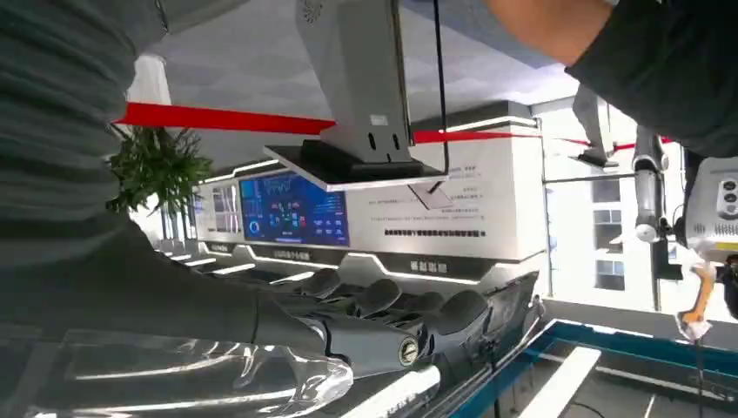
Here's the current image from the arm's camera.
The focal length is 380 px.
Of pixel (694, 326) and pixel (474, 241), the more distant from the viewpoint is pixel (474, 241).
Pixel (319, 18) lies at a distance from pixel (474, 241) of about 4.08m.
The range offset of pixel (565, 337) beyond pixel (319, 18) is 2.38m.
